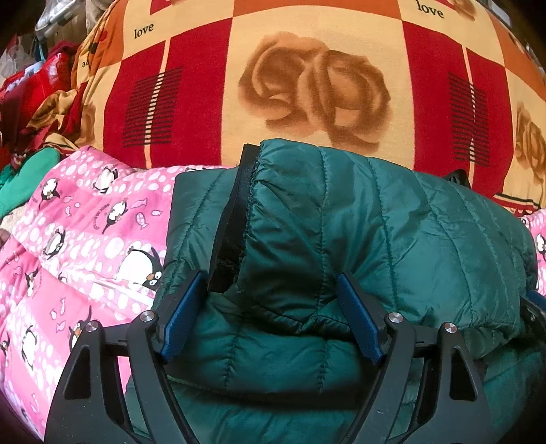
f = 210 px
> Give a pixel on a red rose-print blanket, and its distance along the optical axis in centimeters.
(307,85), 22.4 cm
> Please report the distance between the lens and the folded green puffer jacket near (341,239). [centimeters]
10.8 cm
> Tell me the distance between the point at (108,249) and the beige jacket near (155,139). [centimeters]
no beige jacket in view
> Along the viewing direction, how far away is the point at (173,376) (centimeters)?
7.9 cm
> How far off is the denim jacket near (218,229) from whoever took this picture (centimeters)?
no denim jacket in view
